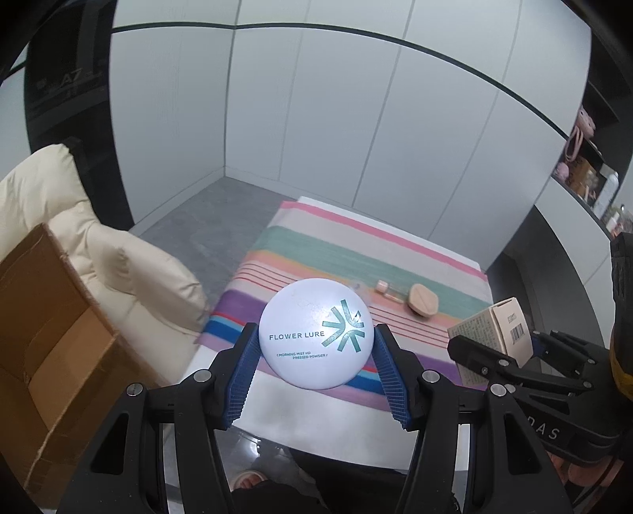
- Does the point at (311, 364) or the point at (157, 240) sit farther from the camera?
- The point at (157, 240) is more distant.
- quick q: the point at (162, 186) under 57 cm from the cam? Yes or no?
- no
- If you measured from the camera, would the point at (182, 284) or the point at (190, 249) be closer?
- That's the point at (182, 284).
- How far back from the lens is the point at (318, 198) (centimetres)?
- It's 139.4 cm away.
